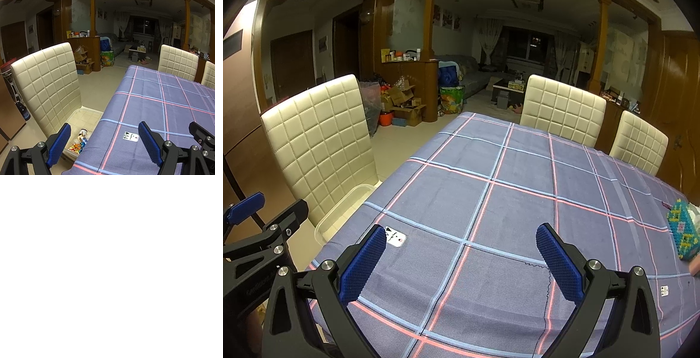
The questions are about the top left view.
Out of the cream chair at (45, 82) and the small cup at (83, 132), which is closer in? The cream chair
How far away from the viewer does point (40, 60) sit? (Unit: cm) 41.6 centimeters
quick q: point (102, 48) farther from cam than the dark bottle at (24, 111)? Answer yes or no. Yes
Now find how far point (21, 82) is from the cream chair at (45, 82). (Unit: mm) 145 millimeters
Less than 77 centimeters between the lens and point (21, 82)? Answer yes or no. Yes
